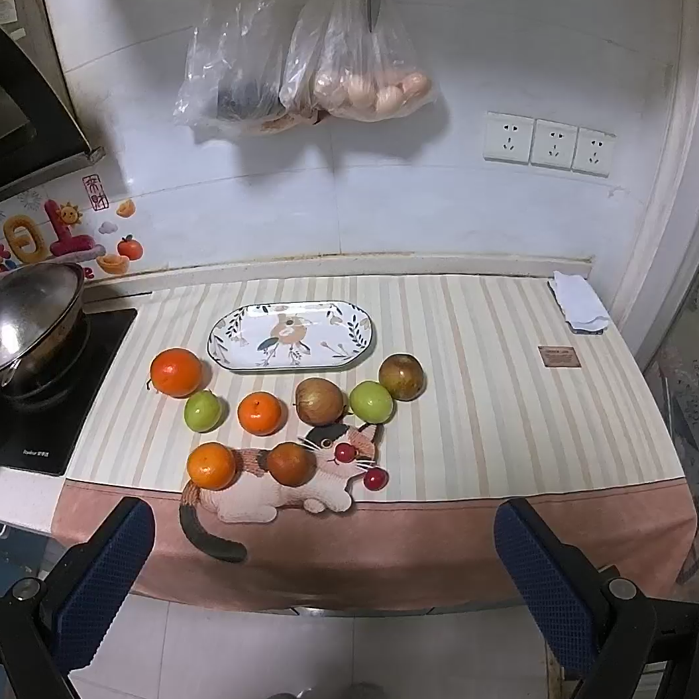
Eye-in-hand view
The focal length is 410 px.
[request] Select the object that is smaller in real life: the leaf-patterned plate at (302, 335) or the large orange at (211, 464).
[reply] the large orange
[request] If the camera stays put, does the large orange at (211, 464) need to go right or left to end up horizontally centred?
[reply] right
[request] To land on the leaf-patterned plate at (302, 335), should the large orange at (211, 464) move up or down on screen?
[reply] up
